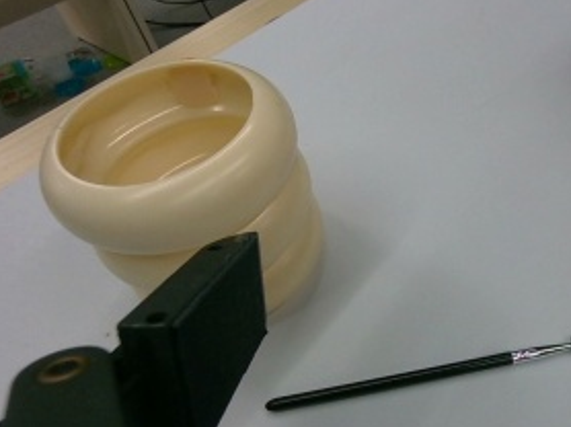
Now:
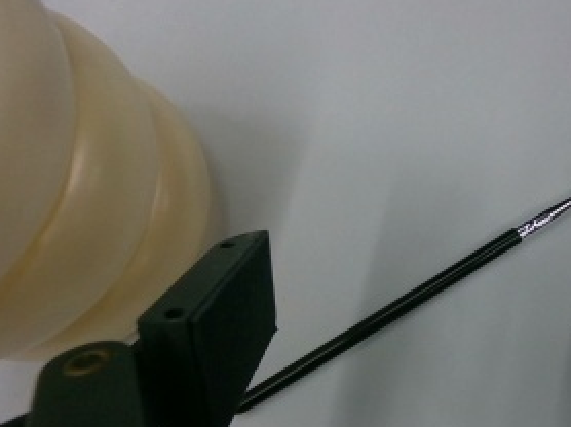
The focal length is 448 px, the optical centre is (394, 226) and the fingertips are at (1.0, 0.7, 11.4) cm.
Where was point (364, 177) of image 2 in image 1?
[419, 286]
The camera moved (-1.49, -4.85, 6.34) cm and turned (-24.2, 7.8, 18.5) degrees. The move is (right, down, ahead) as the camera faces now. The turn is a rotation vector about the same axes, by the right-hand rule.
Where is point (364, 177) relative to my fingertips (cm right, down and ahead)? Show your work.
Same point in image 1: (419, 286)
Lens distortion: small
Without the rotation = (419, 286) rotated by (24.2, -7.8, -18.5) degrees = (345, 94)
Disparity in y = 94 − 177 = -83 px
Pixels from centre = 94 − 226 = -132 px
Depth = (focal length × move down − pixels from centre × move ahead) ÷ disparity = (448 × (-4.85) − (-132) × 6.34) ÷ (-83) = (-2172.8 − (-836.88)) ÷ (-83) = -1335.92 ÷ (-83) = 16.1 cm
Right of the camera = (x − centre x) × depth ÷ focal length = (364 − 394) × 16.1 ÷ 448 = -1.1 cm
Down from the camera = (y − centre y) × depth ÷ focal length = (177 − 226) × 16.1 ÷ 448 = -1.8 cm
From the fingertips = (right, down, depth) − fingertips = (-1.1, -1.8, 16.1) − (1.0, 0.7, 11.4) = (-2.1, -2.5, 4.7) cm
Would the fingertips close on that exact spot? no
